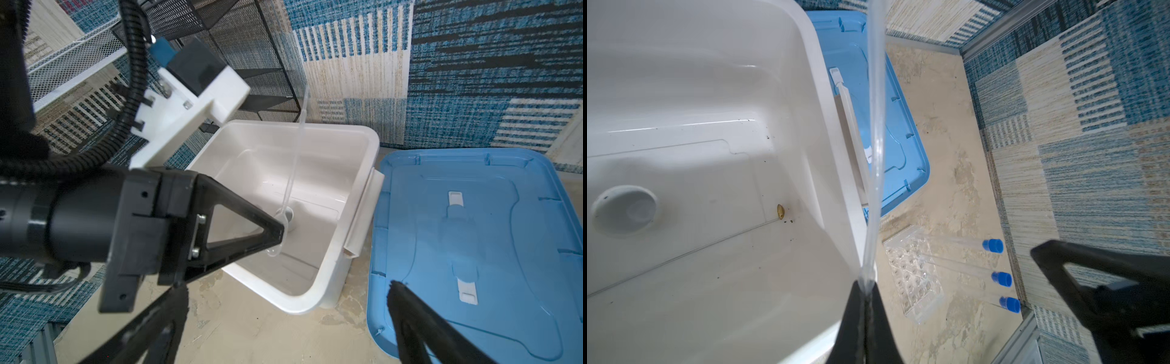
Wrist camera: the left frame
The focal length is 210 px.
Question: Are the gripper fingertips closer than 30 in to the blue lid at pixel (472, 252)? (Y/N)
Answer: Y

